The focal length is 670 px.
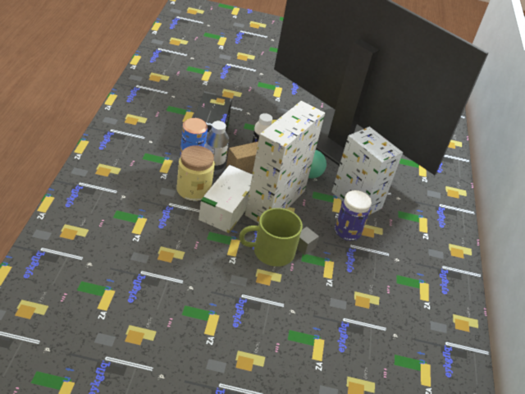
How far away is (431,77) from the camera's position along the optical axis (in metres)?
1.415

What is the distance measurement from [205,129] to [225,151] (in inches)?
4.01

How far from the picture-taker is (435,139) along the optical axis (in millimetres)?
1476

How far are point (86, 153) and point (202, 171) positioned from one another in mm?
298

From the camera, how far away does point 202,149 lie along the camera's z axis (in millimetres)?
1416

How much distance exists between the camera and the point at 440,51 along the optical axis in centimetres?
137.4

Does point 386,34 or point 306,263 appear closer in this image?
point 306,263

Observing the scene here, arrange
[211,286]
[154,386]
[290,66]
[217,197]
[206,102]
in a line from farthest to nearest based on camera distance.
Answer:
1. [290,66]
2. [206,102]
3. [217,197]
4. [211,286]
5. [154,386]

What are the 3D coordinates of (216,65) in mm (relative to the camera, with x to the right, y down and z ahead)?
(-129, -367, 1856)

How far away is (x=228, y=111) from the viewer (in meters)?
1.572

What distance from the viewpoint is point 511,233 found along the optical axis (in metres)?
1.369

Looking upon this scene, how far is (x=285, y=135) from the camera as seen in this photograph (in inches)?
50.94

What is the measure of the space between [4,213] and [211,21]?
1.140m

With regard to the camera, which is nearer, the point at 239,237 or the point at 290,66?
the point at 239,237

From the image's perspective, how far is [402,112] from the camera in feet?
4.947

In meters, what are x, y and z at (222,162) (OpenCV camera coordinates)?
(-0.091, -0.080, 1.523)

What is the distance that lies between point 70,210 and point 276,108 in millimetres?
630
